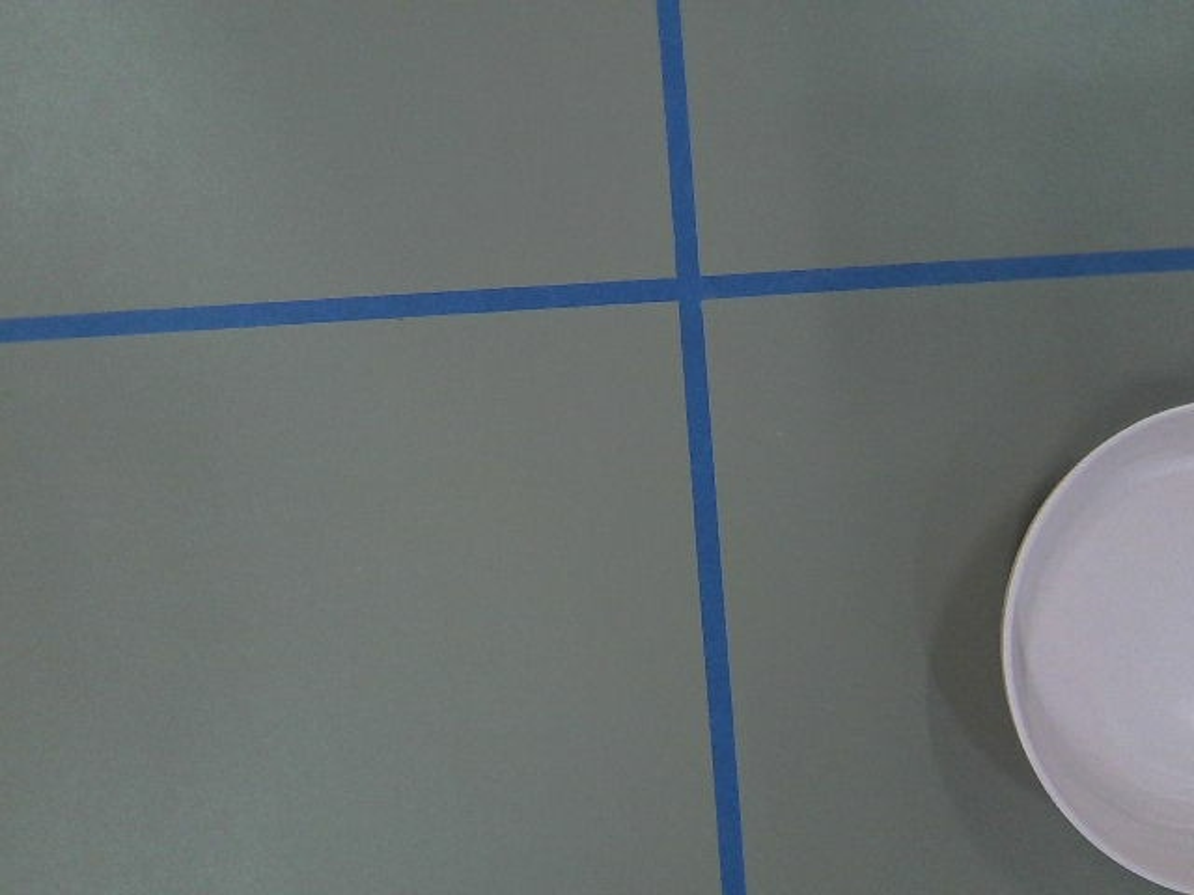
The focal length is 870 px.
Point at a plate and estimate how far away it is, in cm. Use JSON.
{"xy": [1101, 588], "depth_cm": 36.3}
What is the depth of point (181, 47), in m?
0.375
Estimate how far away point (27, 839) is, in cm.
36.0
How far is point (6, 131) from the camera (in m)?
0.372
